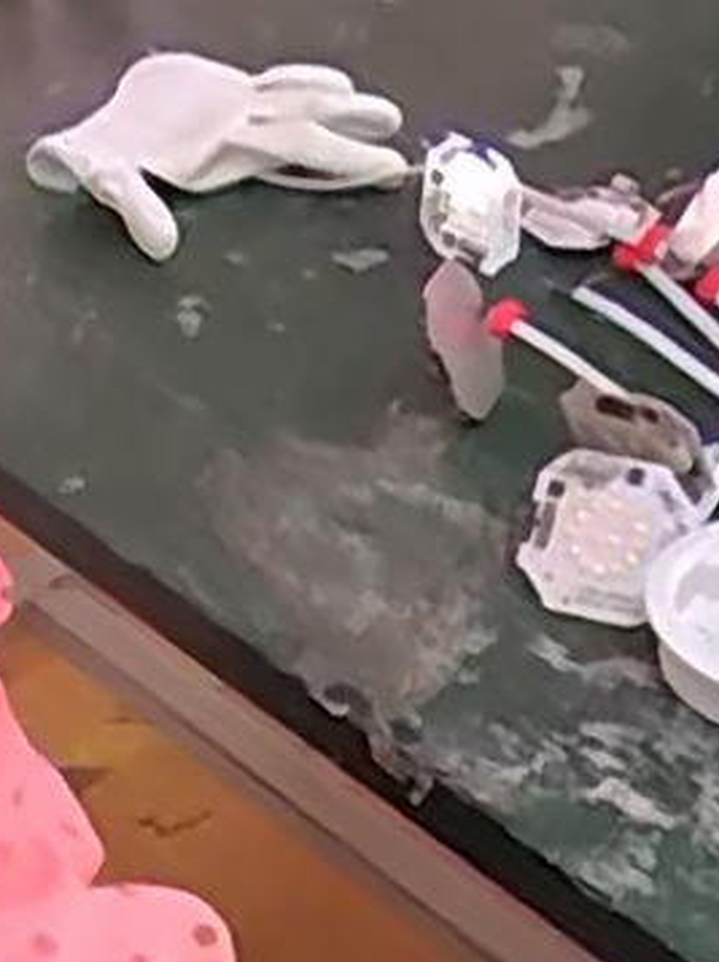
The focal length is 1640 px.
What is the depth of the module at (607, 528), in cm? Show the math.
Opposite edges: (629, 456), (585, 619)
Real size ≈ 4.9 cm
Size in the image = √((629 − 585)² + (619 − 456)²) = 169 px
Distance from the camera = focal length × real size / size in the image = 1640 × 4.9 / 169 = 47.6 cm
